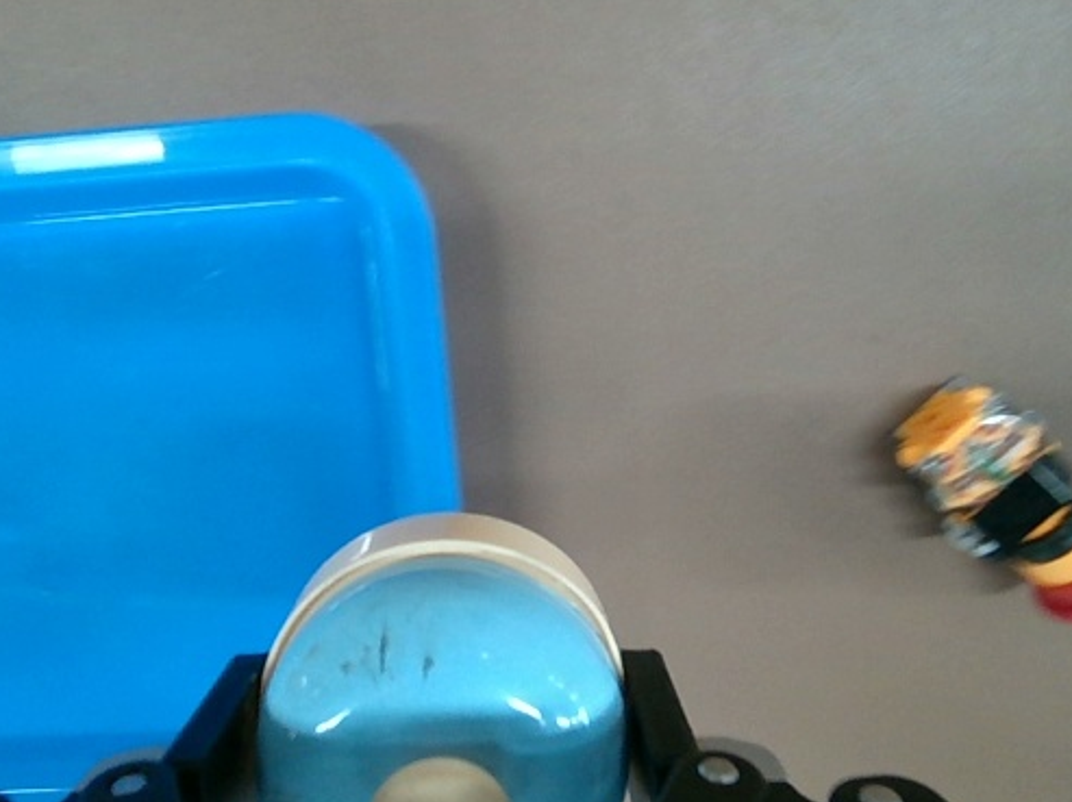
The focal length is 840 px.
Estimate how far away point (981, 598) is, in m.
0.291
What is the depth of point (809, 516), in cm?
28.5
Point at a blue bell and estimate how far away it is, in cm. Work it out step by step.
Pixel: (444, 690)
Opposite edges: (259, 705), (625, 705)
Apparent size = 625 - 259 = 366 px
True size ≈ 5.6 cm
Depth = focal length × true size / apparent size = 840 × 5.6 / 366 = 12.9 cm
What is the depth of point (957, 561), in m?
0.287
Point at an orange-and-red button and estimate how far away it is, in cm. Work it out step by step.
Pixel: (1016, 509)
Opposite edges: (974, 556), (1067, 465)
Apparent size = √((1067 - 974)² + (556 - 465)²) = 130 px
True size ≈ 3.8 cm
Depth = focal length × true size / apparent size = 840 × 3.8 / 130 = 24.6 cm
